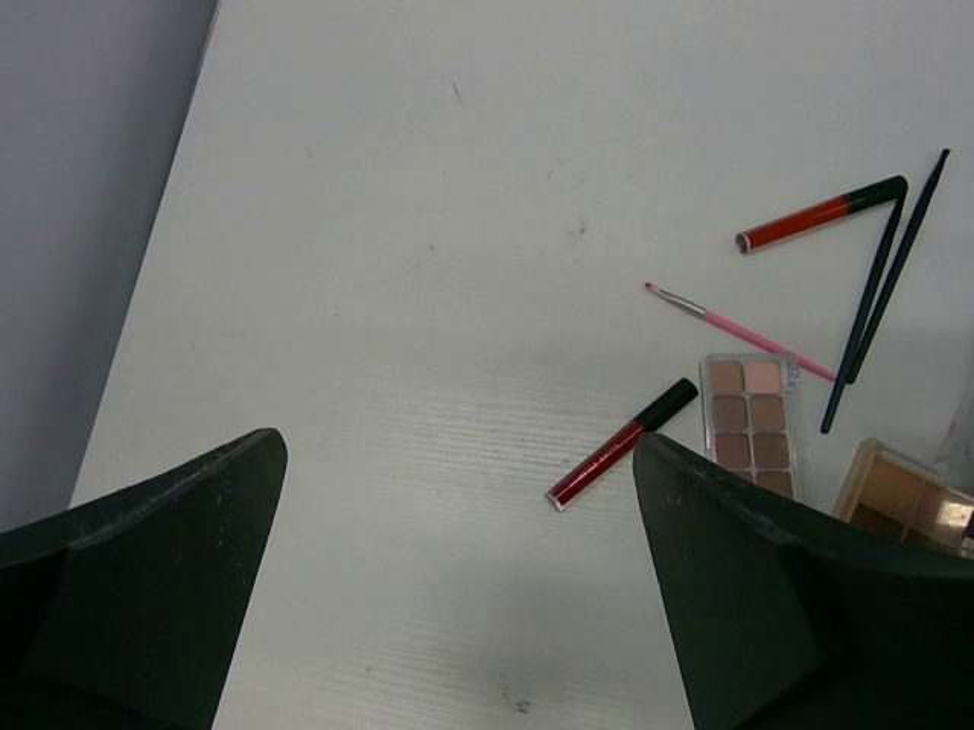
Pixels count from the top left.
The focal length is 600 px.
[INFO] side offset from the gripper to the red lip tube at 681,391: 4.6 inches to the right.
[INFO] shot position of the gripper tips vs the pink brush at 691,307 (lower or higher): Lower.
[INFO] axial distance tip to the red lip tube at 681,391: 4.8 inches.
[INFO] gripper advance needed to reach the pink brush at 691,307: 6.7 inches.
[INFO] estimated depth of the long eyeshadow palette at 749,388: 13.2 inches.
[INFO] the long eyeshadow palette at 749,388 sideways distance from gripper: 6.2 inches to the right.
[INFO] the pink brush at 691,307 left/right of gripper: Right.
